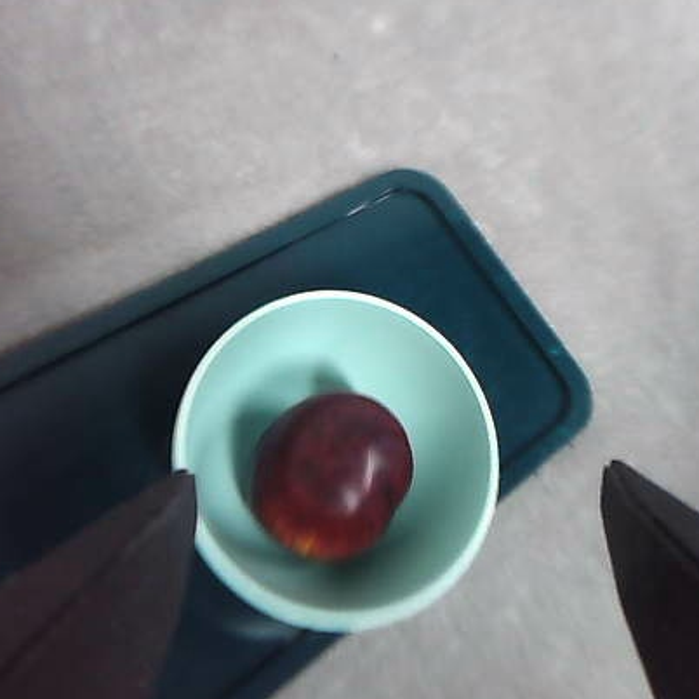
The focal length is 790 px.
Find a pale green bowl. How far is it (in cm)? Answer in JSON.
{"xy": [313, 341], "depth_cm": 33.6}
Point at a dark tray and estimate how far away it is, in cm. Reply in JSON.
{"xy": [32, 444], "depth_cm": 30.5}
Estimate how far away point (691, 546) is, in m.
0.093
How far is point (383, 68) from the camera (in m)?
0.447
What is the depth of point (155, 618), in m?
0.106
